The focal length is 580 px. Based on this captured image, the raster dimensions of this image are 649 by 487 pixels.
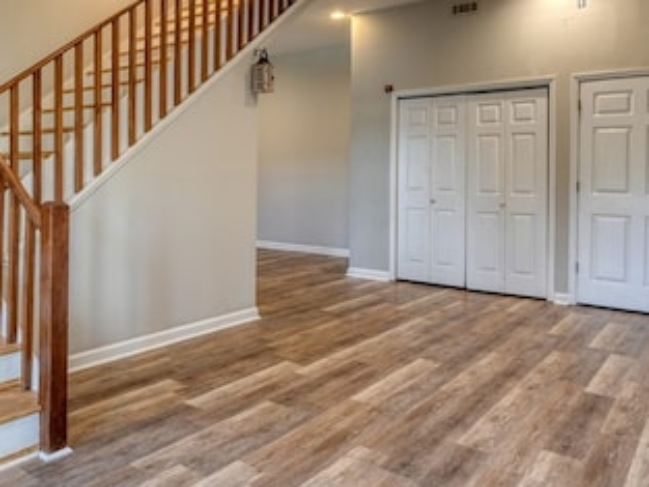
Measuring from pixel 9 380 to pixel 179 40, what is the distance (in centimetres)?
265

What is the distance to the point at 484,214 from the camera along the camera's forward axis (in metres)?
6.25

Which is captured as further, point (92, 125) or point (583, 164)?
point (583, 164)

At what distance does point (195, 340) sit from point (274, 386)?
1.04 metres

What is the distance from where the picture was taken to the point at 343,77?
27.3 ft

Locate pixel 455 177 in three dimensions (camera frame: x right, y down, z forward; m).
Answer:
(1.32, -0.73, 6.39)

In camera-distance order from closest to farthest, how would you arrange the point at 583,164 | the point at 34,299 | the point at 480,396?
the point at 34,299
the point at 480,396
the point at 583,164

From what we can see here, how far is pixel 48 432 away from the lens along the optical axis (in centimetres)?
246

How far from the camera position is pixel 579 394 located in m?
3.66

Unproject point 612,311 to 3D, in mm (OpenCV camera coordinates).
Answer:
(2451, 551, 5713)

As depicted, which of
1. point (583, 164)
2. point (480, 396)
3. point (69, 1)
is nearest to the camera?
point (480, 396)

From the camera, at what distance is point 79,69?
3.31m

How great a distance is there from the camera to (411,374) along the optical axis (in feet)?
12.5

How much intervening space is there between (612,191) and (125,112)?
428 centimetres

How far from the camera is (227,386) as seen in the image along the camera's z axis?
343cm

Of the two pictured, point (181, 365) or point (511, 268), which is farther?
point (511, 268)

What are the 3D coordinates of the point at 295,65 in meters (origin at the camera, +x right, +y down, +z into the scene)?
(-0.47, -2.73, 8.67)

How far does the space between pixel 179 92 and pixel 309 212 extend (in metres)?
4.80

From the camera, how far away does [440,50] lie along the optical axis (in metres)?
6.21

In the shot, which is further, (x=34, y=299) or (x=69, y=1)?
(x=69, y=1)

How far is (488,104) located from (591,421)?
363 cm

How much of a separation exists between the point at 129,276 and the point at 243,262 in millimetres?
1159

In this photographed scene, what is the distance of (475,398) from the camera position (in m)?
3.49
